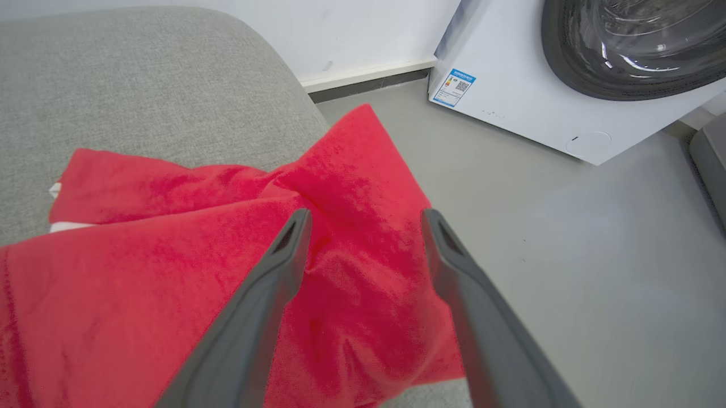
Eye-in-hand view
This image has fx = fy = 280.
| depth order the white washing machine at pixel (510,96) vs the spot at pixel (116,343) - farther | The white washing machine at pixel (510,96). |
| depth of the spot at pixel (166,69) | 21.4 cm. |
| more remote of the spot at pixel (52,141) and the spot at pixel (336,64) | The spot at pixel (336,64). |
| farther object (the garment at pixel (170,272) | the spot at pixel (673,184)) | The spot at pixel (673,184). |
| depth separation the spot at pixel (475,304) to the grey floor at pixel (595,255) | 75.6 cm. |
